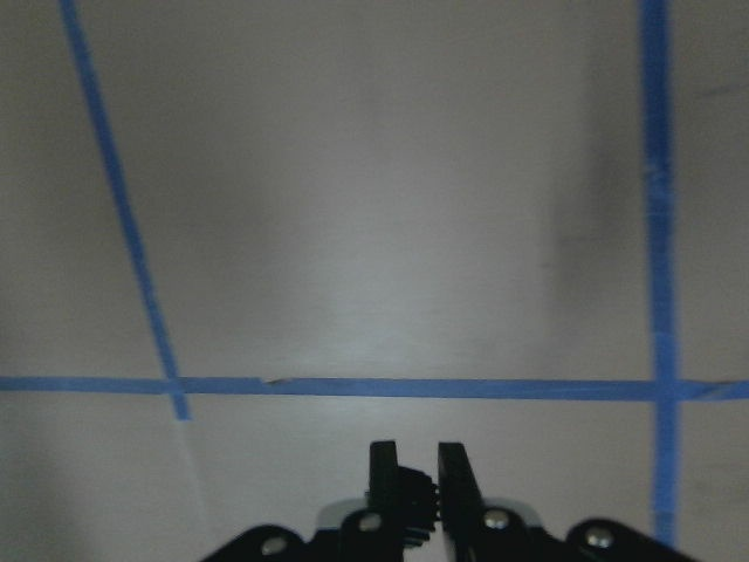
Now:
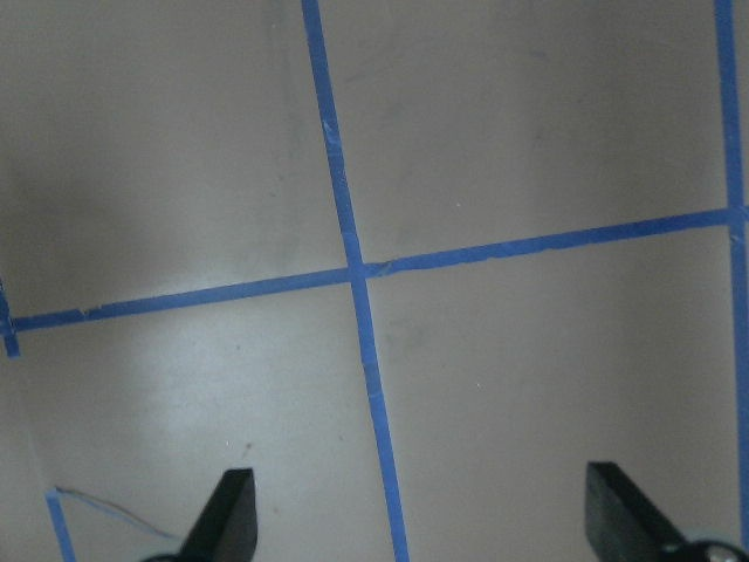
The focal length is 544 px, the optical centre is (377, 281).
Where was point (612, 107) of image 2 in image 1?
out of view
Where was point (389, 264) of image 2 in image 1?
[723, 383]
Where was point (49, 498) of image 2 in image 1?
out of view
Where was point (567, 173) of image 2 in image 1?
out of view
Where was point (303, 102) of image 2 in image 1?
[617, 129]
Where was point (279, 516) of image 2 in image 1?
out of view
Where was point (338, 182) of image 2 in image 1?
[659, 256]
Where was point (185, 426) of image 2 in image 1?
hidden
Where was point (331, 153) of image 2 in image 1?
[654, 212]
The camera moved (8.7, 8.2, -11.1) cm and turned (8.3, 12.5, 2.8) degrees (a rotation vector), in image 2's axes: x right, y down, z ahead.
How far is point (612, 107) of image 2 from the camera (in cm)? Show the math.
Same point in image 1: out of view, so can't triangulate
Depth by eye ~ 32.9 cm
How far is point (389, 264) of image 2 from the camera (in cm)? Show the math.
Same point in image 1: (723, 383)
Lens distortion: small
Corrected for the turn = (723, 383) rotated by (-8.3, -12.5, -2.8) degrees = (589, 439)
Shift in x = 589 - 389 = 200 px
Pixels from centre = 589 - 377 = 212 px
Depth = (focal length * move right - pixels from centre * move ahead) / shift = (544 * 8.7 - 212 * (-11.1)) / 200 = (4732.8 - (-2353.2)) / 200 = 7086 / 200 = 35.4 cm
